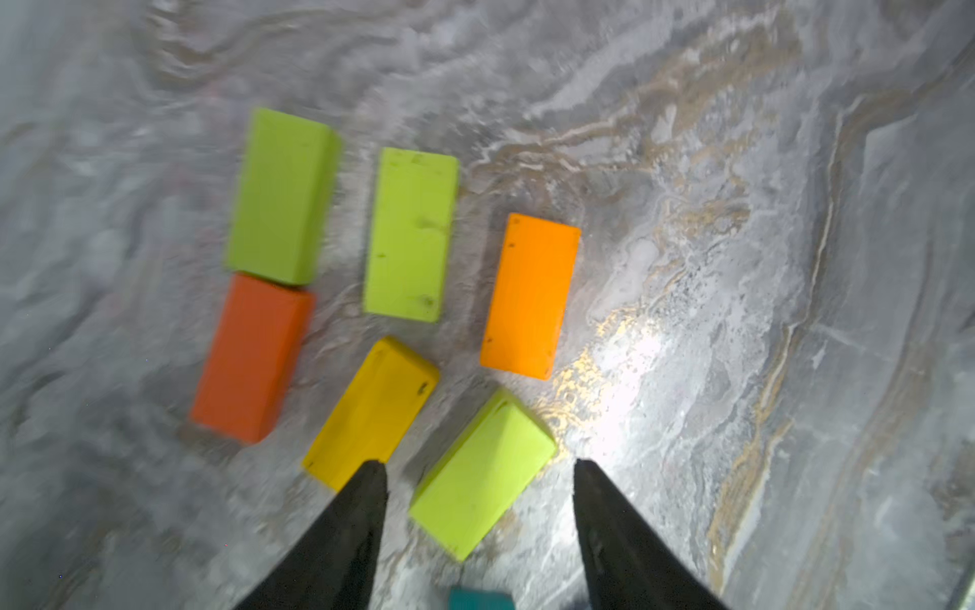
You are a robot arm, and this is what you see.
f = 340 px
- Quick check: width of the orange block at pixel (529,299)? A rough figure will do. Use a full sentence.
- A grasp on the orange block at pixel (529,299) requires a jaw opening of about 1 in.
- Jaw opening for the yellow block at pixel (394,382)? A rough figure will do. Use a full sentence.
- Width-wise, the yellow block at pixel (394,382) comes in at 1 in.
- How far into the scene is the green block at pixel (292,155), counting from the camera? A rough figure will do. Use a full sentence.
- From where the picture was taken, the green block at pixel (292,155) is about 5 in away.
